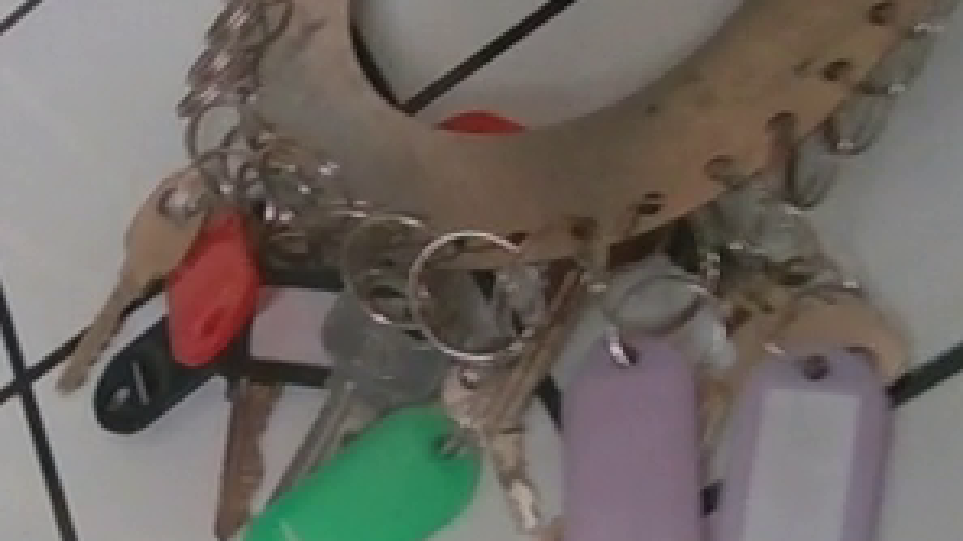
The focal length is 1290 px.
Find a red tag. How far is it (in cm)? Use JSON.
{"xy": [215, 293], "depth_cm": 24.4}
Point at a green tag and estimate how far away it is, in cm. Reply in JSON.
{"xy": [393, 487], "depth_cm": 22.4}
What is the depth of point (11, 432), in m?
0.28
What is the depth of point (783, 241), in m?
0.21
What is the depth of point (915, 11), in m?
0.19
